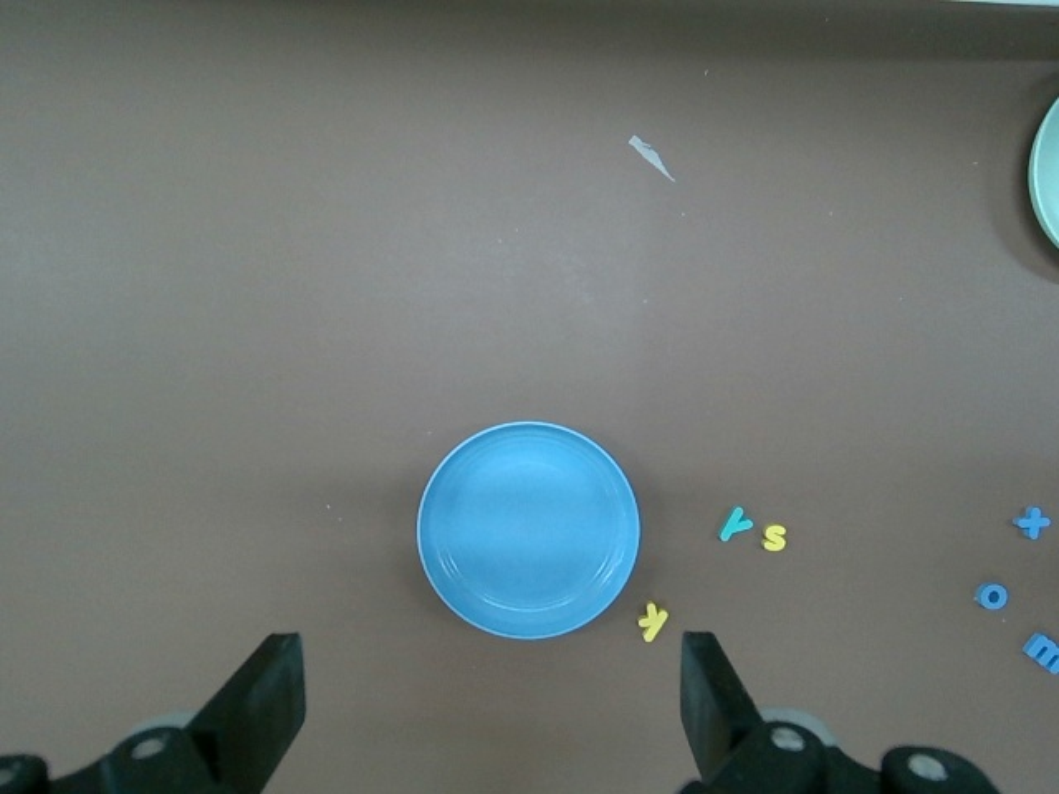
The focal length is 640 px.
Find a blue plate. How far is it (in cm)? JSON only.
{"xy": [527, 508], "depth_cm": 58.7}
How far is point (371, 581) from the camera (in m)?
0.597
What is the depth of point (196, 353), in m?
0.579
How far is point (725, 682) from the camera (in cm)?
12.3
